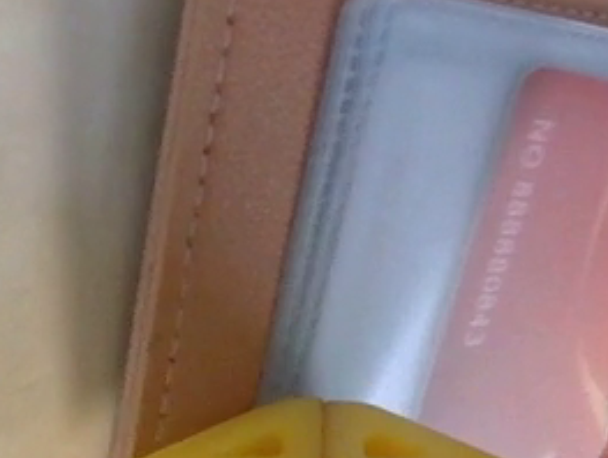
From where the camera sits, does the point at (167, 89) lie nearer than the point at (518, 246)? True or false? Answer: True
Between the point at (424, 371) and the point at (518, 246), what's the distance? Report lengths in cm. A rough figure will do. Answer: ~2 centimetres
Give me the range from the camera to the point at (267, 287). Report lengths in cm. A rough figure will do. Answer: ~9 centimetres
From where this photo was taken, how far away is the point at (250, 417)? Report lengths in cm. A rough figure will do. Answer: ~9 centimetres
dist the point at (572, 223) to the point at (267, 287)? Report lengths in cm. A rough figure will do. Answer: ~4 centimetres
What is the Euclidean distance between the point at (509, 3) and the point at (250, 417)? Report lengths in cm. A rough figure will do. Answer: ~5 centimetres
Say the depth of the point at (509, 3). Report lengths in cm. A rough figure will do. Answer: ~9 centimetres
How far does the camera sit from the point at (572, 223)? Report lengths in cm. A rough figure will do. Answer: ~11 centimetres
